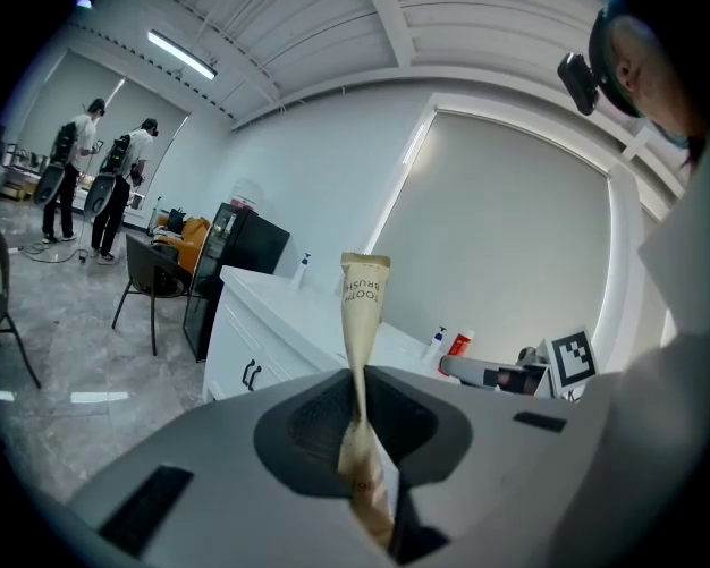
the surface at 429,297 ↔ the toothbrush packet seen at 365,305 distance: 0.903 m.
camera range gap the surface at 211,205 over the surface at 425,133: 0.894 m.
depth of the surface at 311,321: 0.636 m.
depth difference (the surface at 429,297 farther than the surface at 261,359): 0.431 m.
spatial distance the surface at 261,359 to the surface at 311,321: 0.225 m.
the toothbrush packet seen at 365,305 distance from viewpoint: 0.114 m.
